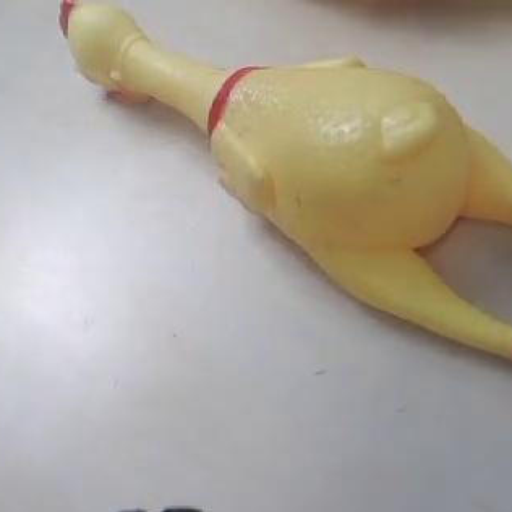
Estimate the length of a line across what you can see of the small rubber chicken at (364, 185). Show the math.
Physical size ≈ 8.6 cm
Endpoints: (311, 257), (435, 91)
Size in the image = √((435 − 311)² + (257 − 91)²) = 207 px
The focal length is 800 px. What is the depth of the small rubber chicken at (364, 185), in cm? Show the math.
Distance = focal length × physical size / size in the image = 800 × 8.6 / 207 = 33.2 cm
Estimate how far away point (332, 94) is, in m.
0.341
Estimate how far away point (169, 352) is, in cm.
40.4
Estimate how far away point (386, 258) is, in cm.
35.3
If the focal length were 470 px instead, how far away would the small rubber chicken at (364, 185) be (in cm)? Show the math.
Distance = focal length × physical size / size in the image = 470 × 8.6 / 207 = 19.5 cm
